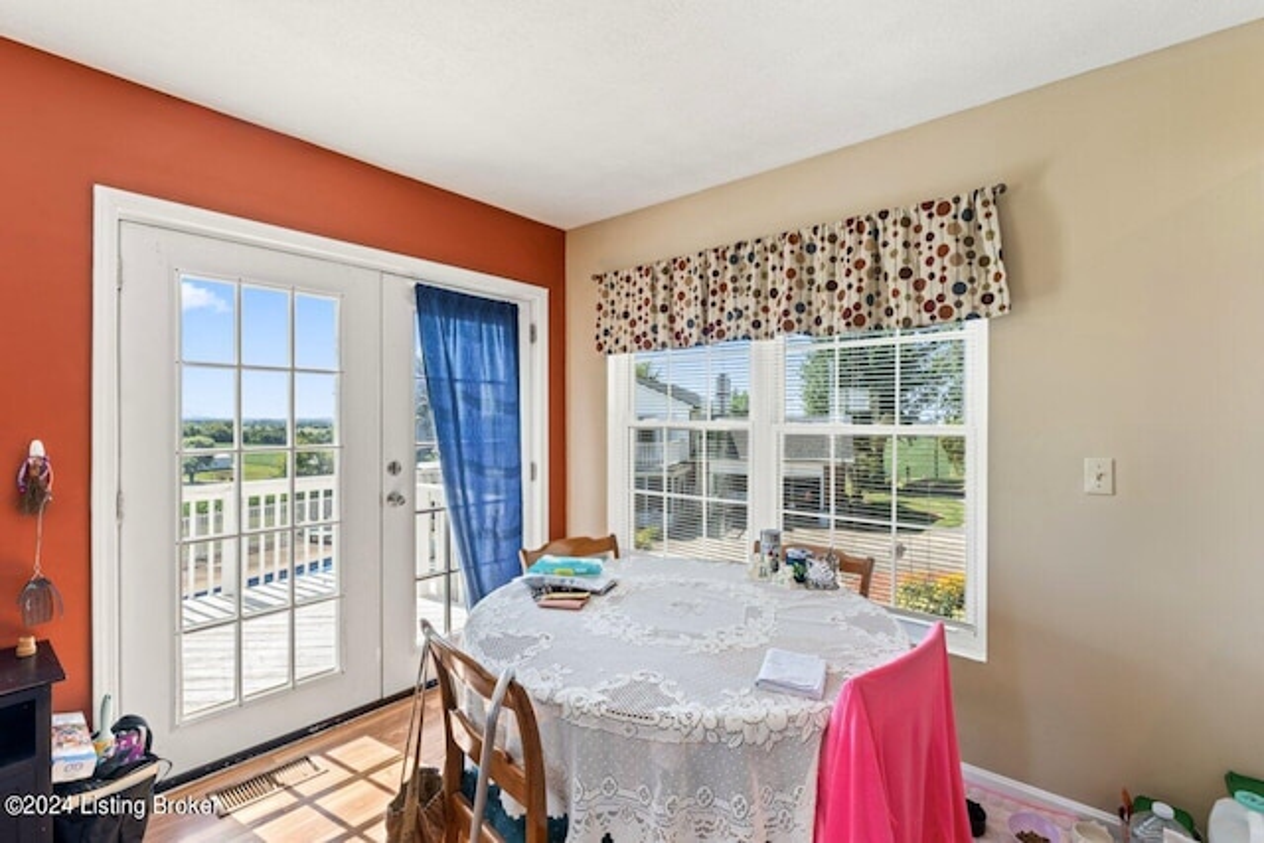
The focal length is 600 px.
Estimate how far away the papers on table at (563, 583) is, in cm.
200.3
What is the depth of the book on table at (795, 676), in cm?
133.0
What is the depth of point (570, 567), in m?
2.11
